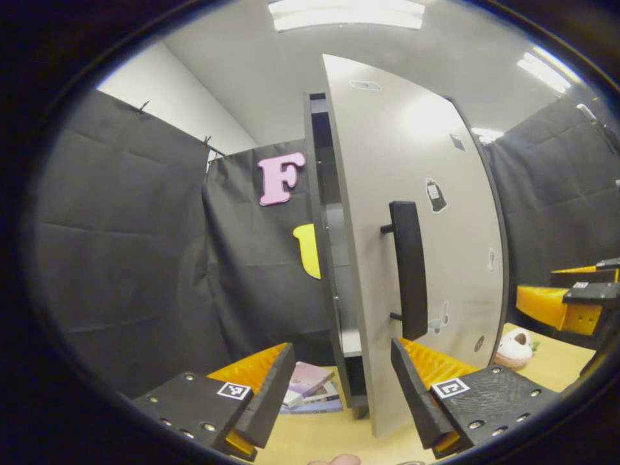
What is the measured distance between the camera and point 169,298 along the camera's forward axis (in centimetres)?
71.0

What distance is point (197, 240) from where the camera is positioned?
0.968m

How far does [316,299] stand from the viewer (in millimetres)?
926

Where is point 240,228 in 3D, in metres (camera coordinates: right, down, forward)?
(-0.365, -0.022, 1.041)

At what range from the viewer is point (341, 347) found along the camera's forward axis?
13.23 inches

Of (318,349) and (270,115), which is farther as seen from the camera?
(270,115)

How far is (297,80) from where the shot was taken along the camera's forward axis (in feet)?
5.068

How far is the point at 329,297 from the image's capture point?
33.8cm

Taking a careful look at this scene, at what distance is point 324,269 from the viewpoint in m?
0.346

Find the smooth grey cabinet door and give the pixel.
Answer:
(463, 228)

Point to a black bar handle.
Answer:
(409,268)

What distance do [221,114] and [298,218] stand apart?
5.851 feet

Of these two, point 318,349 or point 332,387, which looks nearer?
point 332,387

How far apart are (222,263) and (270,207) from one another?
0.414 meters

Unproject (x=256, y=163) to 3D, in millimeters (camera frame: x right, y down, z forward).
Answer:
(-331, -468, 1161)

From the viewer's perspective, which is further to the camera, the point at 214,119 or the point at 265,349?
the point at 214,119

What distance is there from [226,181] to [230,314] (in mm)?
840

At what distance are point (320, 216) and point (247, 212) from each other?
2.631ft

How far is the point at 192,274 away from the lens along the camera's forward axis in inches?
34.55
